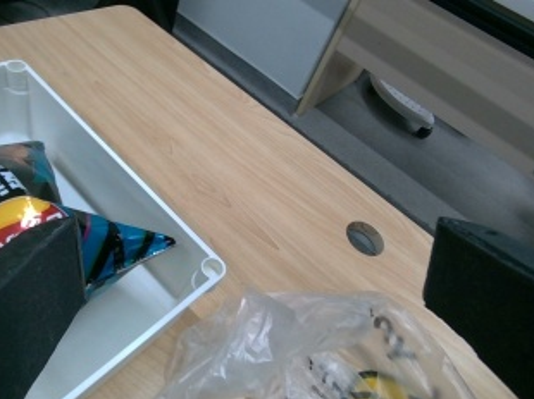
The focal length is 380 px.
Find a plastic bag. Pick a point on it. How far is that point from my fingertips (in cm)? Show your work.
Where the fingertips would meet: at (251, 227), depth ~ 11.2 cm
Plastic bag: at (304, 353), depth ~ 25.4 cm
Ahead = object depth - fingertip depth = 25.4 - 11.2 = 14.2 cm
Right of the fingertips ~ 4.7 cm
Down from the fingertips ~ 9.4 cm
Distance = sqrt(ahead**2 + right**2 + down**2) = sqrt(14.2**2 + 4.7**2 + 9.4**2) = 17.7 cm
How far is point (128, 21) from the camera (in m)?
0.609
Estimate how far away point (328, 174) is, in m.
0.500
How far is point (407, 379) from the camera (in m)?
0.314
